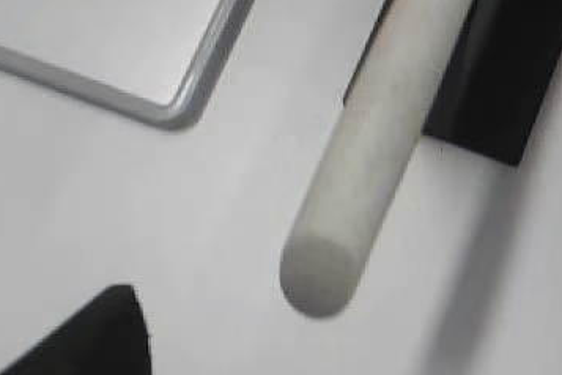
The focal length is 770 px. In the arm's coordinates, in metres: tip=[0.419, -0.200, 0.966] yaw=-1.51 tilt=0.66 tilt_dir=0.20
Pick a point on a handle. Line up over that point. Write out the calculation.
Handle: at (367, 155)
Where the gripper would land: (409, 350)
Error right in the picture ~ -0.003 m
Error up in the picture ~ 0.039 m
Picture right, in the arm's axes = (cos(yaw), sin(yaw)) = (cos(-1.51), sin(-1.51)) = (0.061, -0.998)
Picture up, in the arm's axes = (-sin(yaw), cos(yaw)) = (0.998, 0.061)
Move = error right * picture right + error up * picture up = -0.003 * (0.061, -0.998) + 0.039 * (0.998, 0.061) = (0.039, 0.005) m
Target = tip + move = (0.419, -0.200) + (0.039, 0.005) = (0.458, -0.195) m
Distance to move = sqrt(0.039**2 + 0.005**2) = 0.039 m
Lined up already (within 0.02 m)? 0.039 >= 0.02, so no
